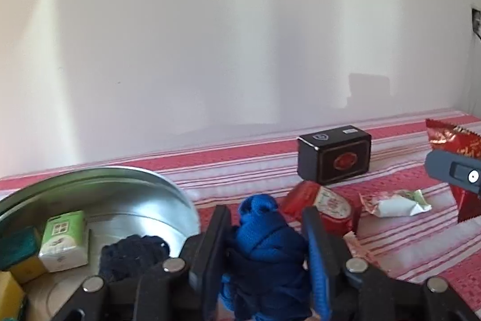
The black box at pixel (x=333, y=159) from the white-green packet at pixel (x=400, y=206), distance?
10.6 cm
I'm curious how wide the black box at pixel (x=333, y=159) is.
7.1 cm
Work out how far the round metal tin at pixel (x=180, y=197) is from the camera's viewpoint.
23.3 cm
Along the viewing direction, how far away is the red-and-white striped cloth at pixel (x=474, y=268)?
18.1 cm
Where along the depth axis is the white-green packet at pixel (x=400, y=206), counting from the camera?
26.5 cm
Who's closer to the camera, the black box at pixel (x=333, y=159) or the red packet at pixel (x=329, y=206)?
The red packet
